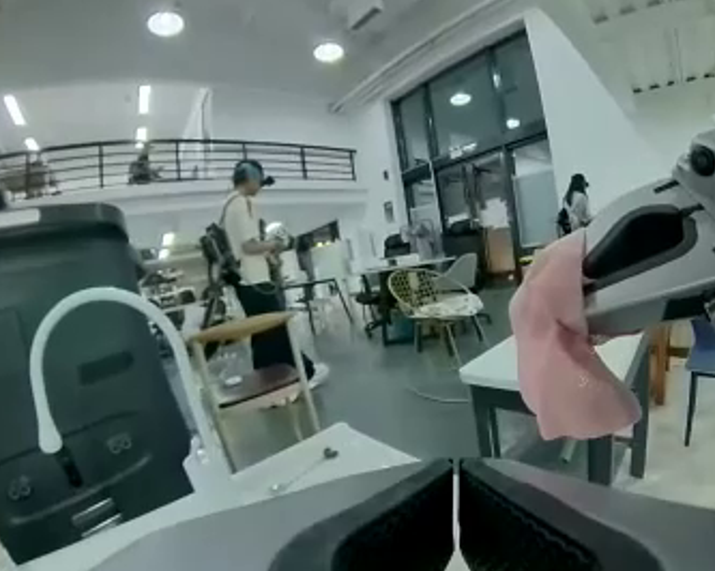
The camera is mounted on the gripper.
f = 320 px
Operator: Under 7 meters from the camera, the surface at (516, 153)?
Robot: Yes
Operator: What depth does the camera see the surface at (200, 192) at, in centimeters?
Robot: 607.2 centimeters
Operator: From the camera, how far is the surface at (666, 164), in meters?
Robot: 2.927 meters
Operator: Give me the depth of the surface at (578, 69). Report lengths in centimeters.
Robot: 360.3 centimeters
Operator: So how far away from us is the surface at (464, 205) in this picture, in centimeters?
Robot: 611.7 centimeters
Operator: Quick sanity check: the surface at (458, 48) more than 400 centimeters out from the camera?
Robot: Yes
